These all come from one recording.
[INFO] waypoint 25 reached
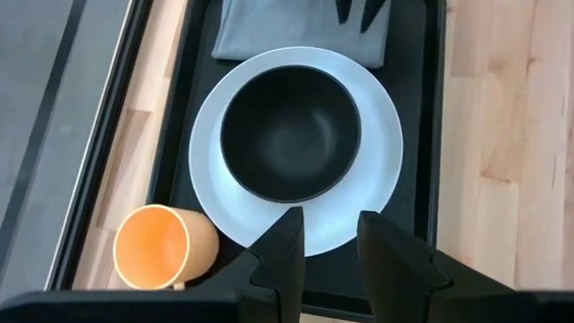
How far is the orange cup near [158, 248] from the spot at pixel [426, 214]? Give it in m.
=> roughly 0.31 meters
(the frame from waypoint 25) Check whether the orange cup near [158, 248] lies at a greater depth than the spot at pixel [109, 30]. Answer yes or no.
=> no
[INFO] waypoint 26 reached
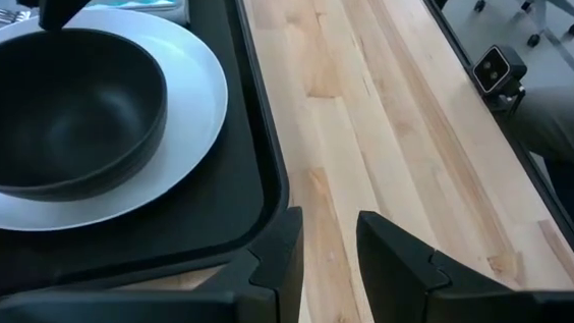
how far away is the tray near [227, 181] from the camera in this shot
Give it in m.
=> roughly 0.31 meters
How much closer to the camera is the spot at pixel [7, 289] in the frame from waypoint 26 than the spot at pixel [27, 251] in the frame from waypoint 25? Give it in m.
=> 1.29 meters
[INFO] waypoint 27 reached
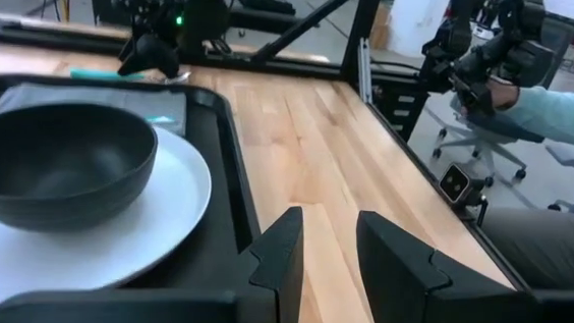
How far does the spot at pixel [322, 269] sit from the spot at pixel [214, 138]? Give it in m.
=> roughly 0.21 meters
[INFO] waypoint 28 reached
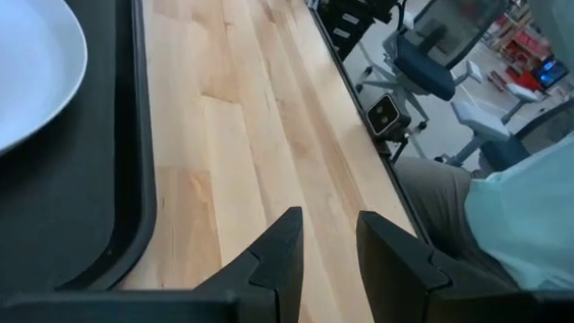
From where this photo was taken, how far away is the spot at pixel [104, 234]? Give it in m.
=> roughly 0.20 meters
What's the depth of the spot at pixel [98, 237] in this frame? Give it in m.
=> roughly 0.20 meters
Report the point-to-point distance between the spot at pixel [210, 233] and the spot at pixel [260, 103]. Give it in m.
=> roughly 0.16 meters
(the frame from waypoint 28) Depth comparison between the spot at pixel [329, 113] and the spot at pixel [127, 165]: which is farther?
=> the spot at pixel [329, 113]
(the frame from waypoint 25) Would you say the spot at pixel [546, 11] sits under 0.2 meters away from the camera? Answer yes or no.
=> no
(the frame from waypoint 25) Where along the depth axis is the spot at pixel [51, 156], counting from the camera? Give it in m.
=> roughly 1.61 meters
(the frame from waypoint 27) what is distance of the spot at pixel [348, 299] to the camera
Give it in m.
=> roughly 0.28 meters
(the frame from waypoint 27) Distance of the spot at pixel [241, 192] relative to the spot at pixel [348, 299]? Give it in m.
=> roughly 0.14 meters
